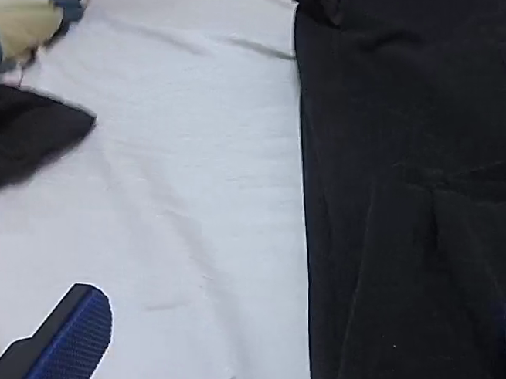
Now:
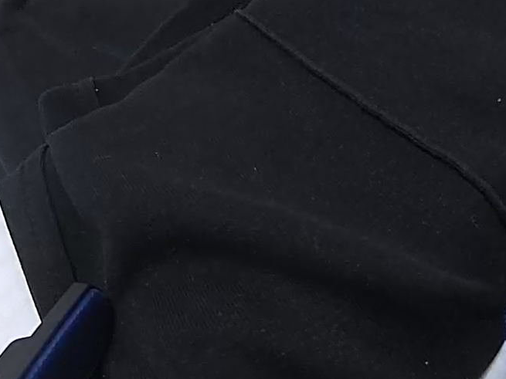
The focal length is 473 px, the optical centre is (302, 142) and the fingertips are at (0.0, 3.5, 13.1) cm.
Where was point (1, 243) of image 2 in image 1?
[286, 238]
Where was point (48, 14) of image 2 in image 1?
[391, 73]
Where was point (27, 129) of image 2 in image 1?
[350, 167]
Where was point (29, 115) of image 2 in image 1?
[355, 157]
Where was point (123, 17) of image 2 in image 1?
[460, 123]
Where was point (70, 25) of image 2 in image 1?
[410, 99]
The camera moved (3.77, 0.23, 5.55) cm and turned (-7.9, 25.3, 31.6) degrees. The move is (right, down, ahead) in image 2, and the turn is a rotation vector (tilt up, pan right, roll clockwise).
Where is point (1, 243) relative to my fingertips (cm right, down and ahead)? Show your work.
Same point in image 1: (286, 238)
Lens distortion: too large to triangulate
Depth ≈ 16.0 cm
Right of the camera ≈ -12.2 cm
Down from the camera ≈ 4.1 cm
Offset = (right, down, depth) - fingertips = (-12.2, 4.1, 16.0) - (0.0, 3.5, 13.1) = (-12.2, 0.6, 2.9) cm
Between the fingers? no
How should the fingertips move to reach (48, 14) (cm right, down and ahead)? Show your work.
Same point in image 1: (391, 73)
Lens distortion: too large to triangulate
Depth ≈ 23.8 cm
Right of the camera ≈ -14.7 cm
Down from the camera ≈ -7.4 cm
Offset = (right, down, depth) - fingertips = (-14.7, -7.4, 23.8) - (0.0, 3.5, 13.1) = (-14.7, -10.9, 10.7) cm
Between the fingers? no
